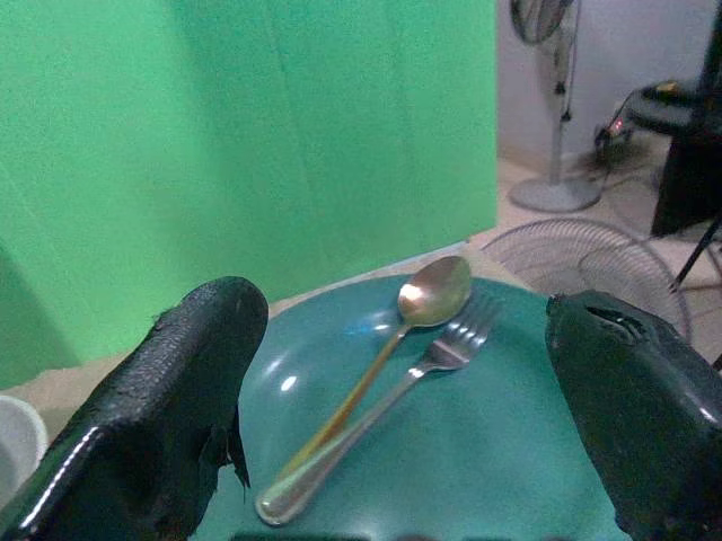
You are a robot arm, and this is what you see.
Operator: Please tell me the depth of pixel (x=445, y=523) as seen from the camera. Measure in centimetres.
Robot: About 20.8 centimetres from the camera.
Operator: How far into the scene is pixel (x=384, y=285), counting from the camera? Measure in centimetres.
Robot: That's 33.0 centimetres.
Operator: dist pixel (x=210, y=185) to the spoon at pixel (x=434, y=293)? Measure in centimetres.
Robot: I'd say 17.3 centimetres.
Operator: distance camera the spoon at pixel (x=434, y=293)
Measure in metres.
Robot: I'd say 0.302 metres.
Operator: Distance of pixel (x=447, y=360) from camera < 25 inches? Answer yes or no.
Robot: yes
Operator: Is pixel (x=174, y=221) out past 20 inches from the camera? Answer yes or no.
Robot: no
